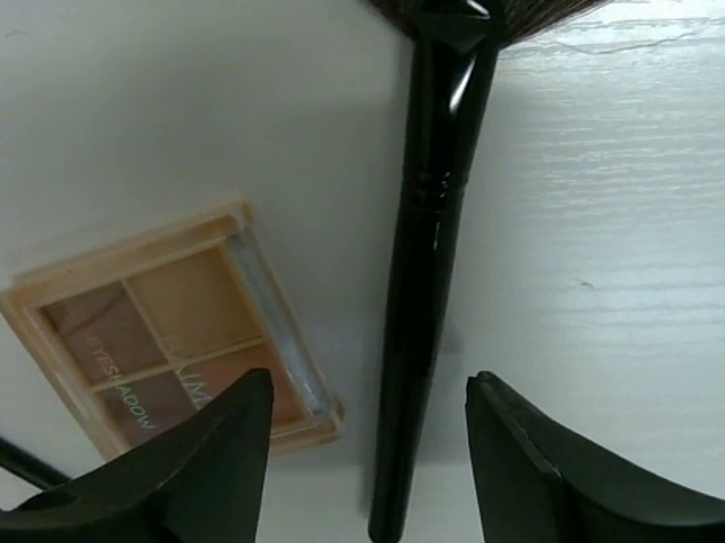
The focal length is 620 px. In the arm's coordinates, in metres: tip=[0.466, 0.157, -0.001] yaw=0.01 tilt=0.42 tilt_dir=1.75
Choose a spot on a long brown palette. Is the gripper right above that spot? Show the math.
Long brown palette: pixel (140, 329)
Where the gripper would land: (371, 351)
Error right in the image ~ -0.059 m
Error up in the image ~ 0.007 m
Image right, in the arm's axes = (cos(yaw), sin(yaw)) = (cos(0.01), sin(0.01)) = (1.000, 0.010)
Image up, in the arm's axes = (-sin(yaw), cos(yaw)) = (-0.010, 1.000)
Move = error right * image right + error up * image up = -0.059 * (1.000, 0.010) + 0.007 * (-0.010, 1.000) = (-0.059, 0.006) m
Target = tip + move = (0.466, 0.157) + (-0.059, 0.006) = (0.407, 0.163) m
Distance to move = sqrt((-0.059)**2 + 0.006**2) = 0.059 m
Lined up (within 0.02 m)? 0.059 >= 0.02, so no
